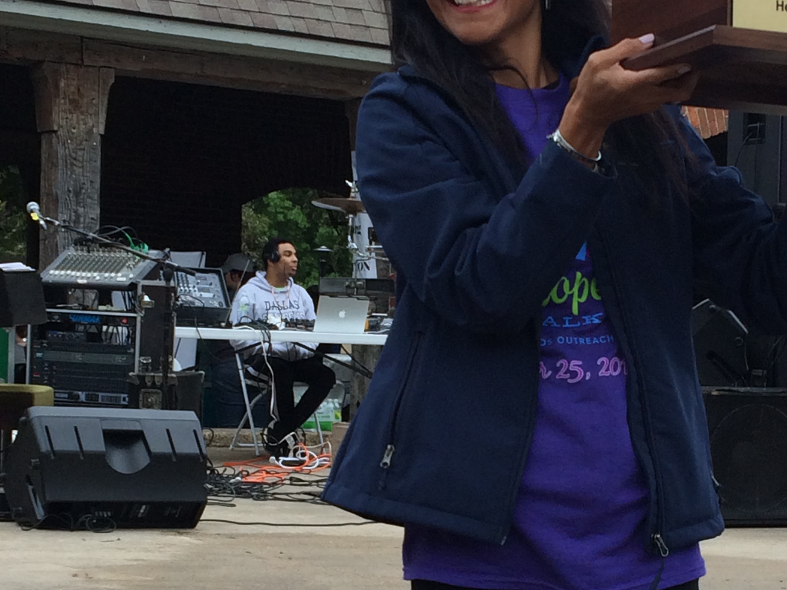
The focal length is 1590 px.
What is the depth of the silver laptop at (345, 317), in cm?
1106.2
